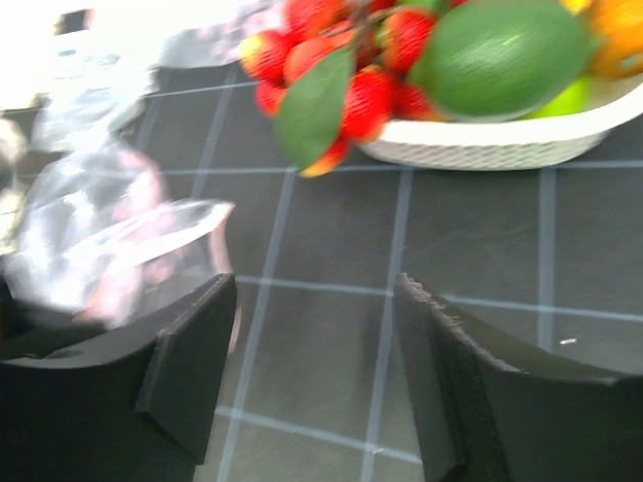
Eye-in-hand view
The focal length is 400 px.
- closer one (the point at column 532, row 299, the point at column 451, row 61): The point at column 451, row 61
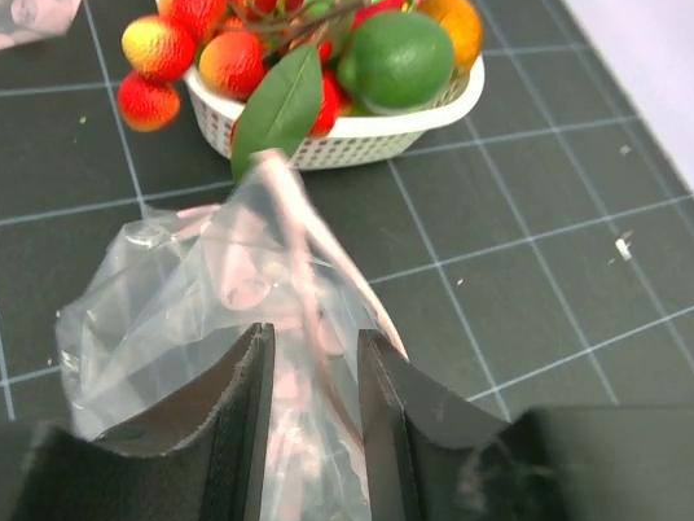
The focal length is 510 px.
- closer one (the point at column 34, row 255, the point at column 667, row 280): The point at column 34, row 255
